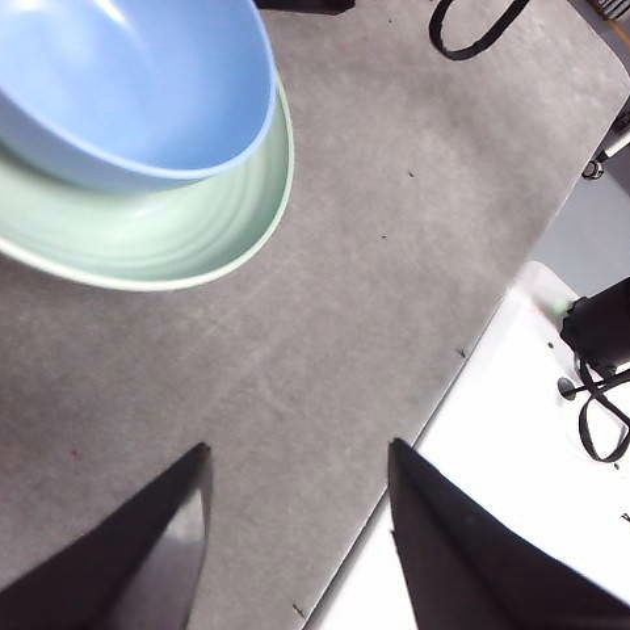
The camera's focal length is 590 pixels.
jaw tips to the blue bowl at <110, 78> forward along the approach axis (centimetres) = 23.0
the blue bowl at <110, 78> sideways correction (centimetres) = 10.1 to the left
gripper advance needed to reach the green plate at <134, 238> (centimetres) = 21.3
L/R of the green plate at <134, 238> w.r.t. gripper = left
